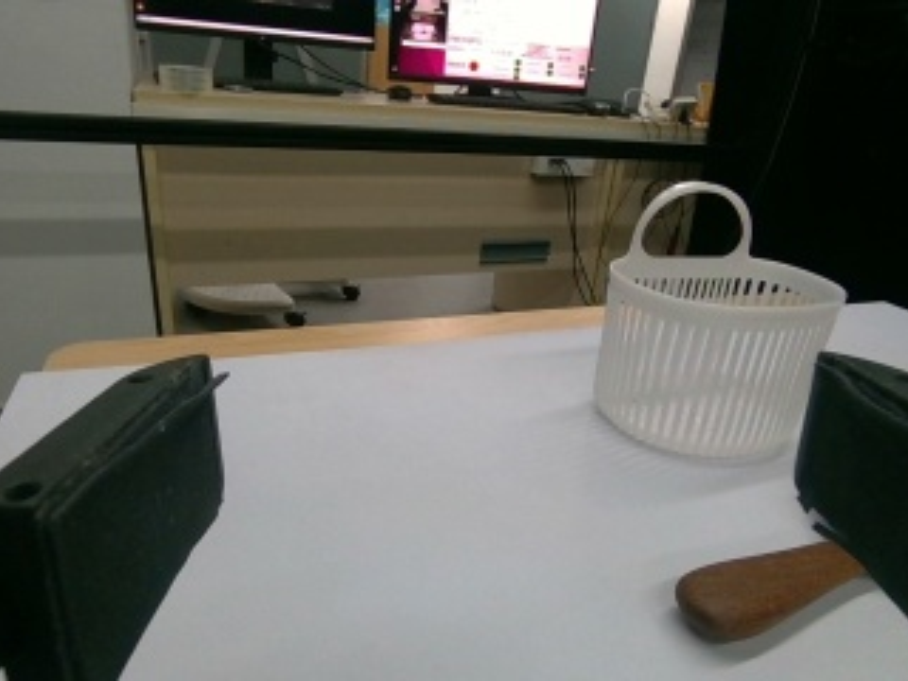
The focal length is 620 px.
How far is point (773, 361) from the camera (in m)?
0.323
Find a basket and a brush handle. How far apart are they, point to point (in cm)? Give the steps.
Basket: pixel (716, 327), depth ~ 31.4 cm
Brush handle: pixel (739, 594), depth ~ 23.1 cm
Gap across the image ~ 10.6 cm
Depth gap = 31.4 - 23.1 = 8.3 cm
Straight-line distance = sqrt(gap across the image**2 + depth gap**2) = sqrt(10.6**2 + 8.3**2) = 13.5 cm
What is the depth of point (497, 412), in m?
0.381
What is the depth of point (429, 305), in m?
2.232
